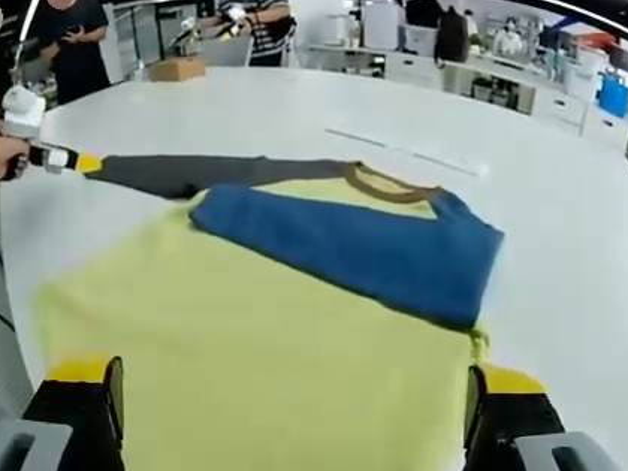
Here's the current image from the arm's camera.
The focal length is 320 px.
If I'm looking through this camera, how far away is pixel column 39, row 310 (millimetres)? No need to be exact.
223 mm
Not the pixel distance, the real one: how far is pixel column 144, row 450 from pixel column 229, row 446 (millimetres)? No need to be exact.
57 mm
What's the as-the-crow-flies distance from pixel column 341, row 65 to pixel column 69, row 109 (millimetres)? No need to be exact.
2622 mm
